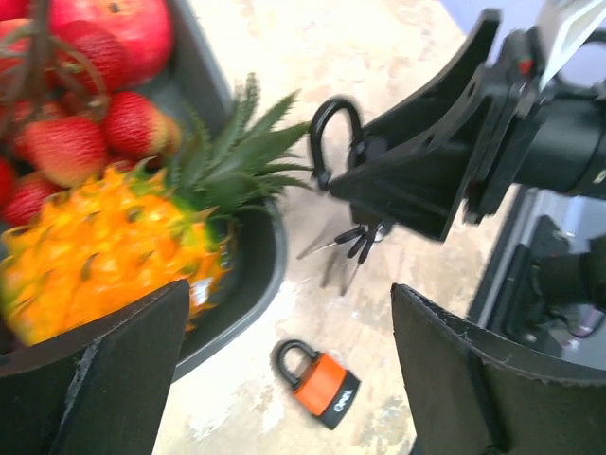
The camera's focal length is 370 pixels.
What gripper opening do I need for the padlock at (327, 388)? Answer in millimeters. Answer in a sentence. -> The width of the padlock at (327, 388) is 42 mm.
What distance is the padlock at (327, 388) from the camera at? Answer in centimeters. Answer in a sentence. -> The padlock at (327, 388) lies at roughly 29 cm from the camera.
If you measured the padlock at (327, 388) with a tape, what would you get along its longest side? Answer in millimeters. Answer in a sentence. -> In real life, the padlock at (327, 388) is about 72 mm long.
